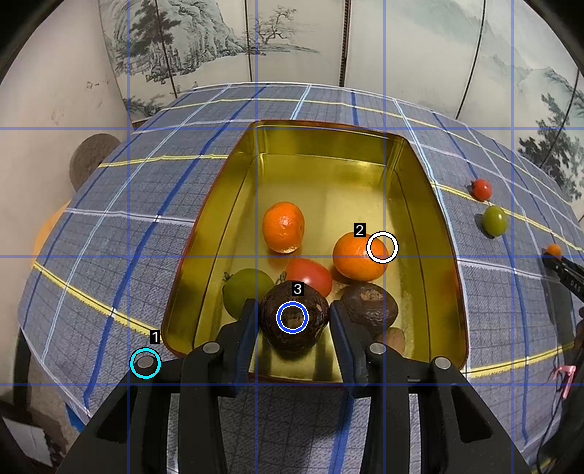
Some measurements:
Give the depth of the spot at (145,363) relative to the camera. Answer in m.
0.062 m.
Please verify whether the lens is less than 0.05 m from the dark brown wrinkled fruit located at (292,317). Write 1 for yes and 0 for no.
0
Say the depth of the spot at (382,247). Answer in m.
0.148 m.
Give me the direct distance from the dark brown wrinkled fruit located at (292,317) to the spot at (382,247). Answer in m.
0.085 m.
